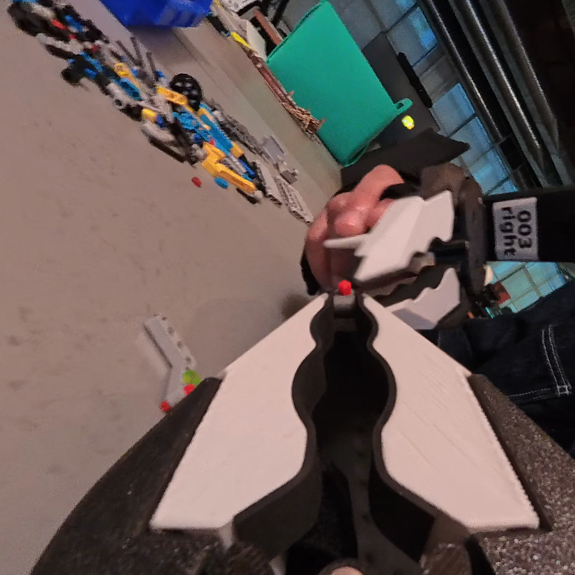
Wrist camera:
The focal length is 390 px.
**does the point at 109,488 exceed 1 inch in distance from the camera
(yes/no)**
yes

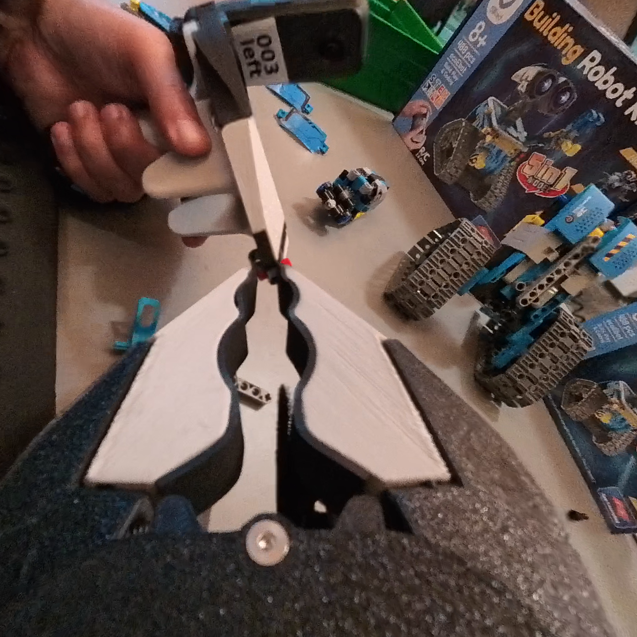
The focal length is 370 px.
**does the point at 169,137 exceed 11 inches in distance from the camera
(yes/no)**
no

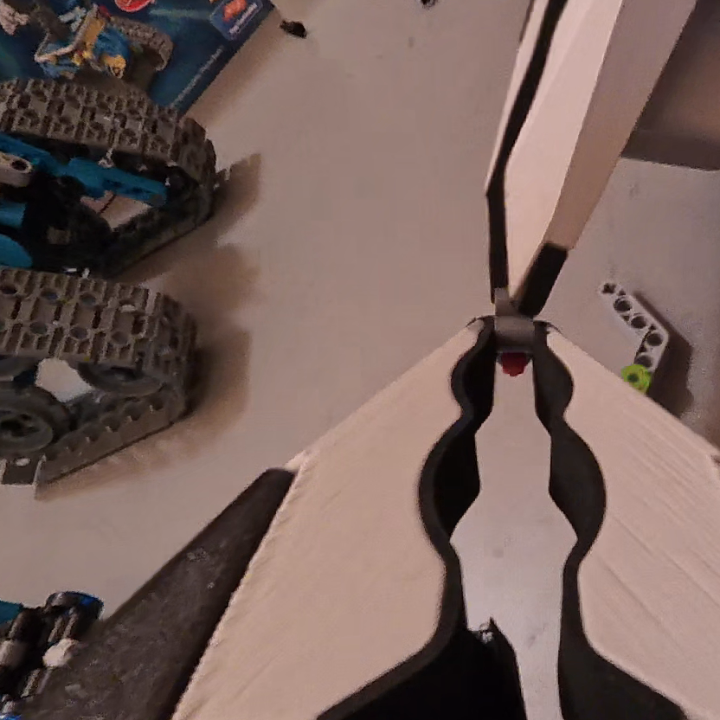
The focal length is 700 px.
**does the point at 57,22 exceed 36 inches in distance from the camera
(yes/no)**
no

